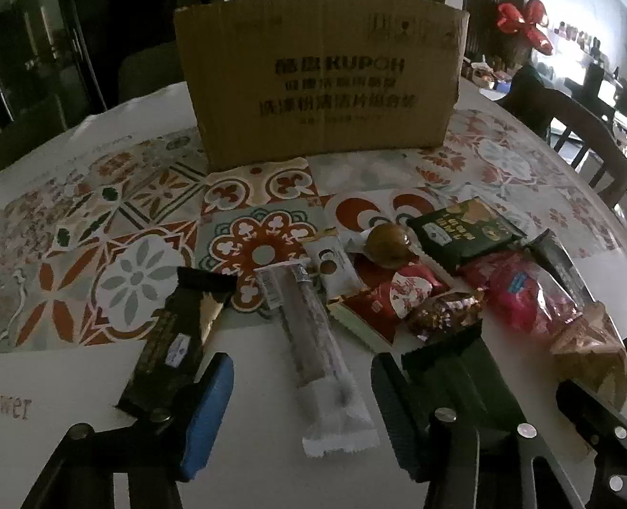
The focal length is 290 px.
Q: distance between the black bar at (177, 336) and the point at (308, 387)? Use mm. 73 millimeters
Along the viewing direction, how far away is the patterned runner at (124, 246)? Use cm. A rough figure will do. 20 centimeters
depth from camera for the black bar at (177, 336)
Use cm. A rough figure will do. 14 centimeters
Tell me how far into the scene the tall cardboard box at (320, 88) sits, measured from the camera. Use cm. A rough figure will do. 20 centimeters
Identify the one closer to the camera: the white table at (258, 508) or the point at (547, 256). the white table at (258, 508)
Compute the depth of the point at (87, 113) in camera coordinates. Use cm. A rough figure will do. 110 centimeters
